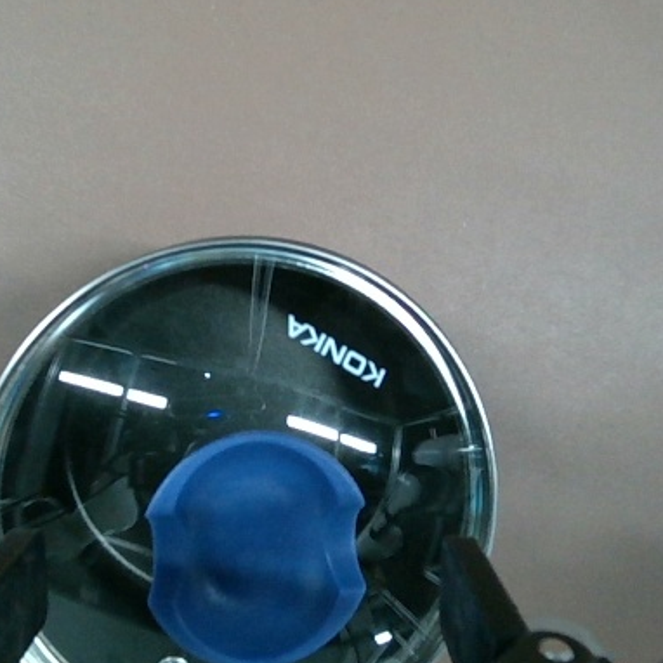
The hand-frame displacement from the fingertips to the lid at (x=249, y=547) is 0.001 metres right, 0.002 metres up and 0.010 metres forward.
